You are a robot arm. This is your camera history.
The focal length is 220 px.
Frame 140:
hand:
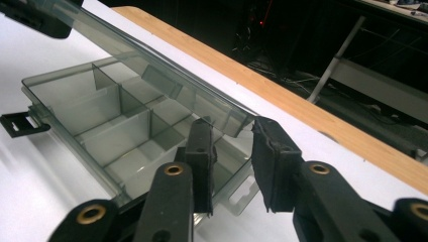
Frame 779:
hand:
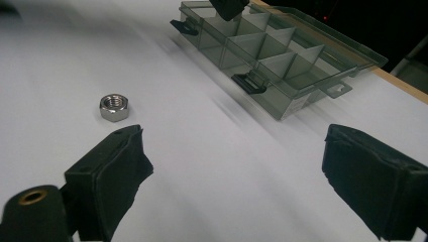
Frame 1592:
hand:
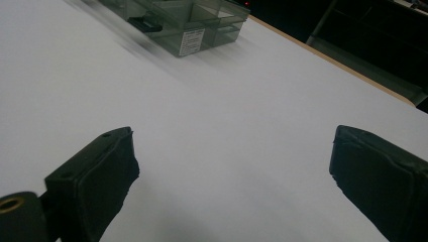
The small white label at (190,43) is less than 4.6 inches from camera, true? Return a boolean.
False
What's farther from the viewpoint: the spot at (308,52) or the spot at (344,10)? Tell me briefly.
The spot at (344,10) is more distant.
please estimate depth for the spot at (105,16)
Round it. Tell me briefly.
It's roughly 11 inches from the lens.
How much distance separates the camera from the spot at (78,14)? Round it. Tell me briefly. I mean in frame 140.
Somewhere near 6 inches.
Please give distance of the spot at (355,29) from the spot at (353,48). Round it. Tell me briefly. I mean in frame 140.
Just about 8 inches.
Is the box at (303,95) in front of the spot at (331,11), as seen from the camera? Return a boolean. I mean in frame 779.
True
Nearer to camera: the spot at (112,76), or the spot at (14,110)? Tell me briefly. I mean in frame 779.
The spot at (14,110) is closer.
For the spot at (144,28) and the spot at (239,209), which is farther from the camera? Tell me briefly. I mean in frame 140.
I think the spot at (144,28).
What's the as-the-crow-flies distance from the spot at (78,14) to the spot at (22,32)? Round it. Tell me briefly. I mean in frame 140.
About 11 inches.
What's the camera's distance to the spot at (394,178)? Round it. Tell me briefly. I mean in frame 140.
It's about 10 inches away.
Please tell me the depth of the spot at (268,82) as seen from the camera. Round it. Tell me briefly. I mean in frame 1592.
I'd estimate 11 inches.
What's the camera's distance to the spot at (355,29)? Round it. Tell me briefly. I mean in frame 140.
Around 48 inches.
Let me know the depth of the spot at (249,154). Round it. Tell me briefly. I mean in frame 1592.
Close to 7 inches.
